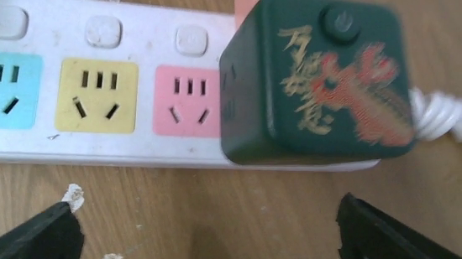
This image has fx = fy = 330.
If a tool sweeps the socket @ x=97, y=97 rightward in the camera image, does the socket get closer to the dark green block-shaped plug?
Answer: yes
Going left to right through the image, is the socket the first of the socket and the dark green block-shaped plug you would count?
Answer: yes
